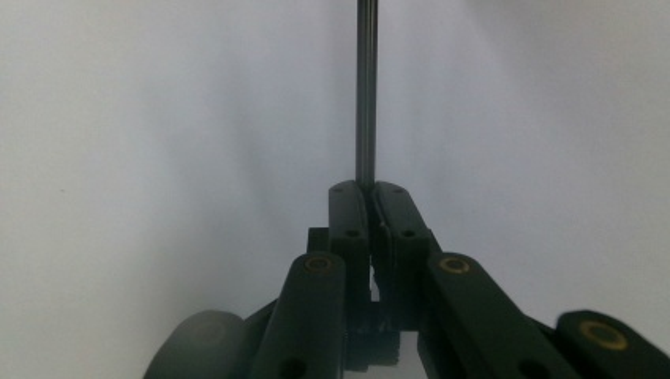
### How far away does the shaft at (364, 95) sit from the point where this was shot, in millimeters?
102 millimeters

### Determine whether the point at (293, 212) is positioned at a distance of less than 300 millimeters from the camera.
Yes

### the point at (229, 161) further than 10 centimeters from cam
Yes

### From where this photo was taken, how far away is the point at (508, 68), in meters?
0.129 meters

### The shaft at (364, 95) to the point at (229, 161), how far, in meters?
0.066 meters

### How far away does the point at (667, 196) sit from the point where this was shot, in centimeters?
12.4 centimeters

